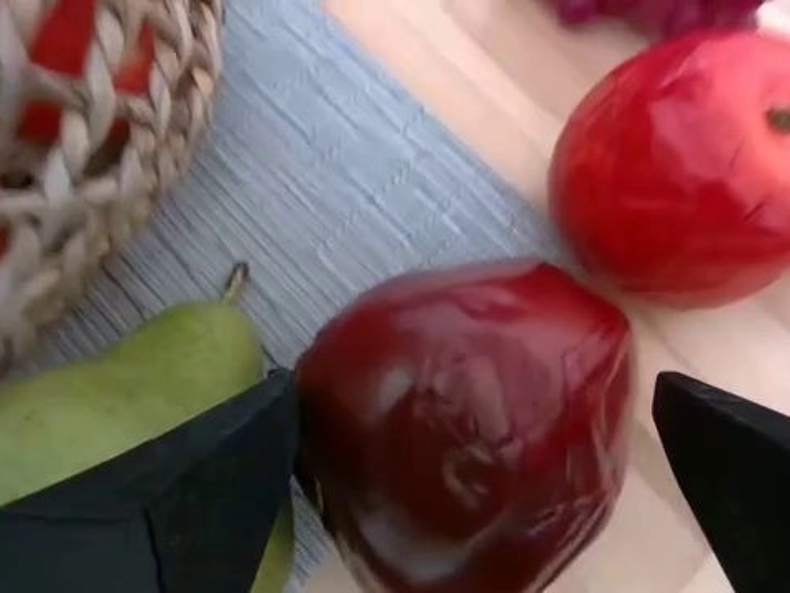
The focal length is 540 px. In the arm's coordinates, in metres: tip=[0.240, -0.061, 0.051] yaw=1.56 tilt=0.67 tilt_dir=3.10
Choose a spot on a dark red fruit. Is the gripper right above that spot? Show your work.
Dark red fruit: at (464, 419)
Where the gripper would land: (487, 390)
Error right in the picture ≈ -0.005 m
Error up in the picture ≈ -0.006 m
Picture right, in the arm's axes = (cos(yaw), sin(yaw)) = (cos(1.56), sin(1.56)) = (0.011, 1.000)
Picture up, in the arm's axes = (-sin(yaw), cos(yaw)) = (-1.000, 0.011)
Move = error right * picture right + error up * picture up = -0.005 * (0.011, 1.000) + (-0.006) * (-1.000, 0.011) = (0.006, -0.005) m
Target = tip + move = (0.240, -0.061) + (0.006, -0.005) = (0.246, -0.066) m
Length of the move = sqrt(0.006^2 + (-0.005)^2) = 0.008 m
Lined up (within 0.02 m)? 0.008 < 0.02, so yes
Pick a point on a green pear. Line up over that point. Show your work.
Green pear: at (96, 414)
Where the gripper would land: (487, 390)
Error right in the picture ≈ -0.080 m
Error up in the picture ≈ -0.005 m
Picture right, in the arm's axes = (cos(yaw), sin(yaw)) = (cos(1.56), sin(1.56)) = (0.011, 1.000)
Picture up, in the arm's axes = (-sin(yaw), cos(yaw)) = (-1.000, 0.011)
Move = error right * picture right + error up * picture up = -0.080 * (0.011, 1.000) + (-0.005) * (-1.000, 0.011) = (0.004, -0.080) m
Target = tip + move = (0.240, -0.061) + (0.004, -0.080) = (0.244, -0.141) m
Length of the move = sqrt(0.004^2 + (-0.080)^2) = 0.080 m
Lined up already (within 0.02 m)? 0.080 >= 0.02, so no
